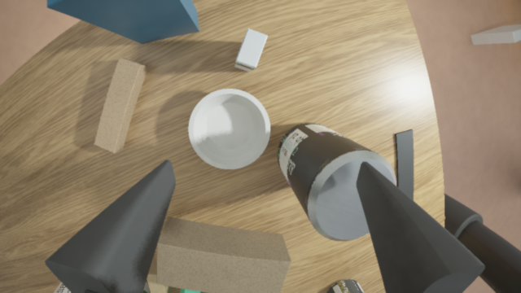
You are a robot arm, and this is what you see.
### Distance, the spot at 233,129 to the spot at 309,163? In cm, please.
10.8

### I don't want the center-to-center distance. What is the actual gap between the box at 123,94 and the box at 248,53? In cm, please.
8.6

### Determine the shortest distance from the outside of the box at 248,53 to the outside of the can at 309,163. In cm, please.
7.0

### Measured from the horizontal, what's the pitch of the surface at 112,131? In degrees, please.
0

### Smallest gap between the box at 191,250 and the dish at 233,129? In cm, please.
7.6

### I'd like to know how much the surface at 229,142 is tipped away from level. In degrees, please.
0

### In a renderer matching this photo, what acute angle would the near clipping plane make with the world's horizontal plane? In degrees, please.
15

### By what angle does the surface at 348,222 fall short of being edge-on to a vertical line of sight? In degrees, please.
90

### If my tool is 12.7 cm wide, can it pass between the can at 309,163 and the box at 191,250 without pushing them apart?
no

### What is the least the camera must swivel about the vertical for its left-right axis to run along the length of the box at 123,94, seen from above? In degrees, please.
67

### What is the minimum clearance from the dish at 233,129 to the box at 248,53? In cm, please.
2.0

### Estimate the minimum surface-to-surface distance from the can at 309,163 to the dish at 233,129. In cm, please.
1.6

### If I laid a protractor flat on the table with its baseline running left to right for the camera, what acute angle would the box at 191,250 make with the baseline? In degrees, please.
12

